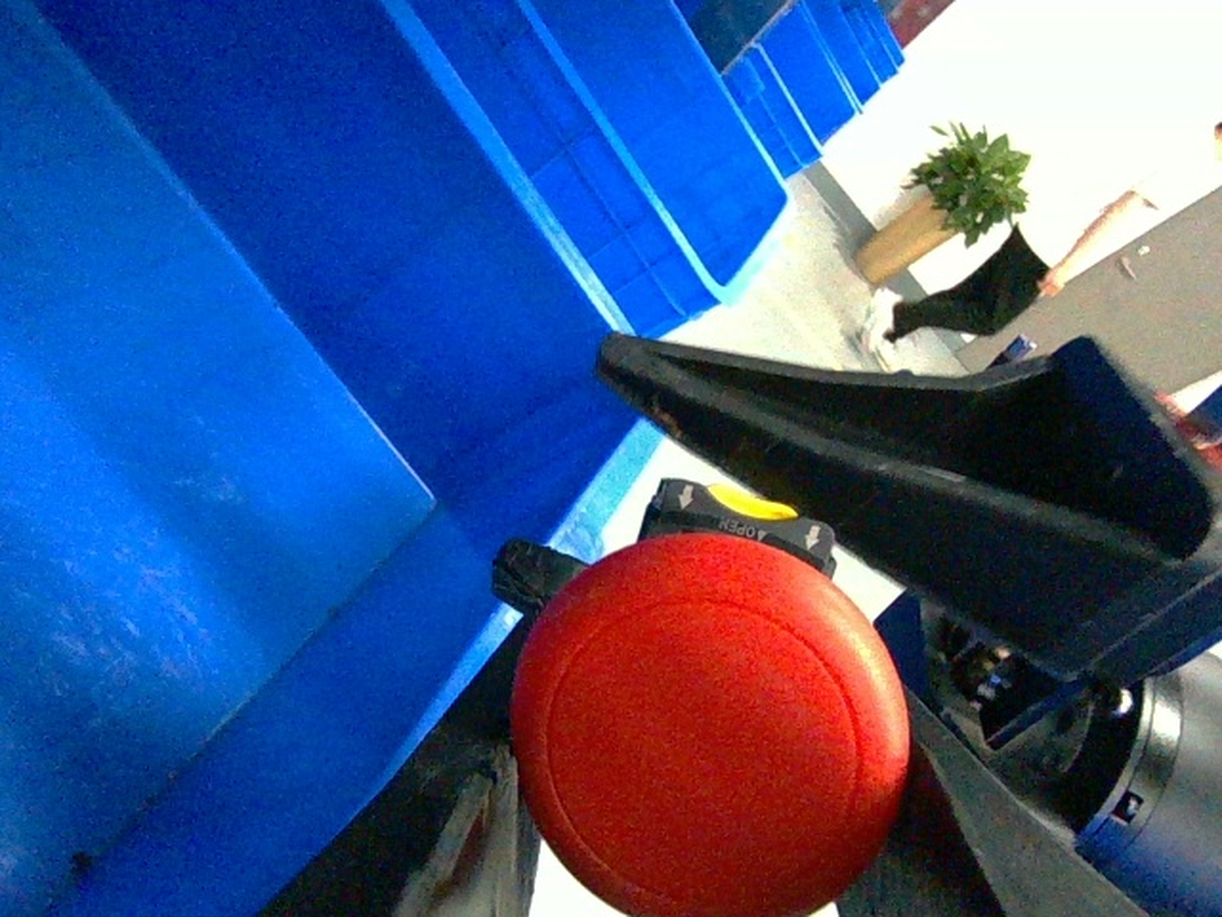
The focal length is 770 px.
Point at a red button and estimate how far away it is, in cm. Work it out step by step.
Pixel: (711, 715)
Opposite edges: (514, 725), (907, 725)
Span in the image = 907 - 514 = 393 px
Physical span ≈ 3.7 cm
Distance = focal length * physical span / span in the image = 770 * 3.7 / 393 = 7.2 cm
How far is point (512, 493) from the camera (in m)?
0.375
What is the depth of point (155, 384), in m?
0.360
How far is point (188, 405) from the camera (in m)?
0.367
